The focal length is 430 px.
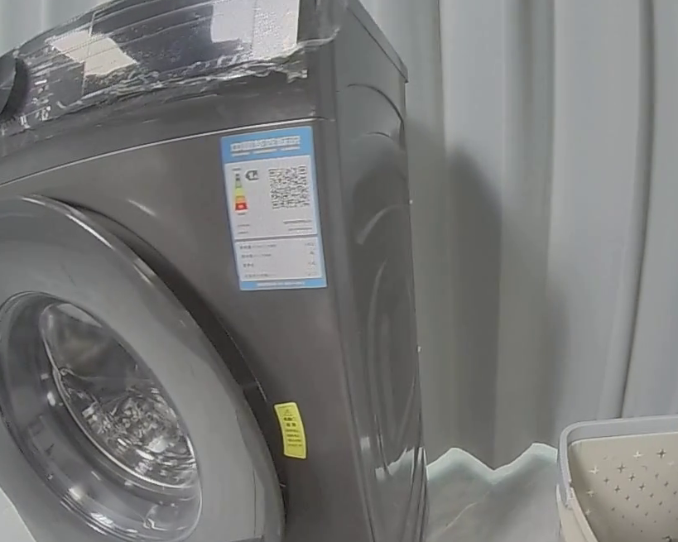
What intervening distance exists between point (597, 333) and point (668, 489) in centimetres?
37.4

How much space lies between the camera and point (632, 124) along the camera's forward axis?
64.3 centimetres

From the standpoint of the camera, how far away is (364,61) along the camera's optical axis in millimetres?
385

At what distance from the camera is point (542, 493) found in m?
0.780

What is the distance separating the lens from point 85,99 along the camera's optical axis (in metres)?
0.318

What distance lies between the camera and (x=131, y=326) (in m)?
0.332

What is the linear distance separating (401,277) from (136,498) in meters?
0.450

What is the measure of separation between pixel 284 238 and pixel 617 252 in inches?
27.06

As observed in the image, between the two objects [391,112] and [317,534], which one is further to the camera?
[391,112]

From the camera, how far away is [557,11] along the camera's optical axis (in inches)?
27.92

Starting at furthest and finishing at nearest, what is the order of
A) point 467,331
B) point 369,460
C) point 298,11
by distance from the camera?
point 467,331, point 369,460, point 298,11

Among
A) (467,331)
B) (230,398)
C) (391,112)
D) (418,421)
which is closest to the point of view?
(230,398)

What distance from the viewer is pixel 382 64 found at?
0.464 meters

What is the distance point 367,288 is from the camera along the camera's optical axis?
14.90 inches

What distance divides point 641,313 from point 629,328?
63 millimetres

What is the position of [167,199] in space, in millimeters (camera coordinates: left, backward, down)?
(129, -326, -54)

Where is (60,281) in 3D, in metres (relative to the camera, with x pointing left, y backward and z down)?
(0.240, -0.355, 0.003)

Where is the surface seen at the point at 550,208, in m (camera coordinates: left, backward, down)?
(-0.415, -0.797, -0.137)

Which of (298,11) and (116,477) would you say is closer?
(298,11)

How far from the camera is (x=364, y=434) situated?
0.347 m

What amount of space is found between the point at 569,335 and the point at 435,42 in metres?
0.657

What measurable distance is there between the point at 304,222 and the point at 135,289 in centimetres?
13.0

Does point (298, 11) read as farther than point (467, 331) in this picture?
No
